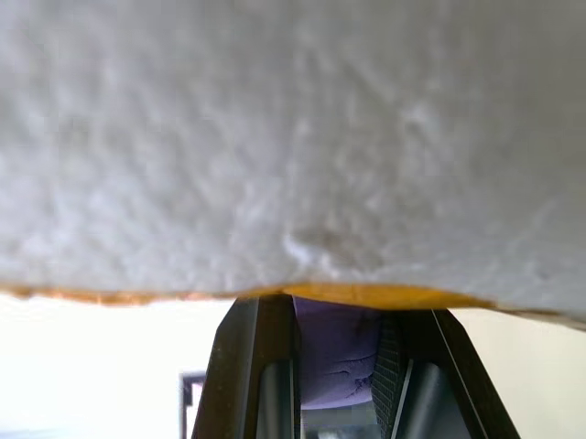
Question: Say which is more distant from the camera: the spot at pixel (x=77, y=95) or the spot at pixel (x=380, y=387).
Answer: the spot at pixel (x=380, y=387)

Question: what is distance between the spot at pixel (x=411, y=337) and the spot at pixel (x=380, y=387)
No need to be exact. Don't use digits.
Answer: nineteen millimetres

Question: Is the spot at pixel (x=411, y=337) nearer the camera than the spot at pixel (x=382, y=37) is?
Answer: nope

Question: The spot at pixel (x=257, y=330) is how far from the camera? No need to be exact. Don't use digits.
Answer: sixty-three millimetres

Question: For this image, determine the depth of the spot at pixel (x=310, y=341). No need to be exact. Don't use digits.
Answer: seventy-seven millimetres

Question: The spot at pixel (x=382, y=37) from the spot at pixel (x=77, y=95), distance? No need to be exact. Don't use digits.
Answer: thirty-seven millimetres

